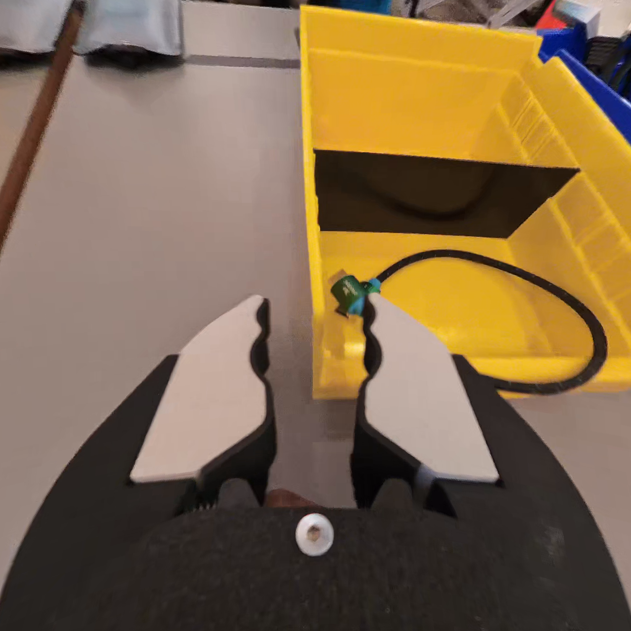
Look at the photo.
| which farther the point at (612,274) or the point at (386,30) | The point at (386,30). |
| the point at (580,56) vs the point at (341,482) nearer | The point at (341,482). |
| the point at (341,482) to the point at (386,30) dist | 35.3 cm. |
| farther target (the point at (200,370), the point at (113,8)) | The point at (113,8). |
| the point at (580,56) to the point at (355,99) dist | 22.1 cm. |
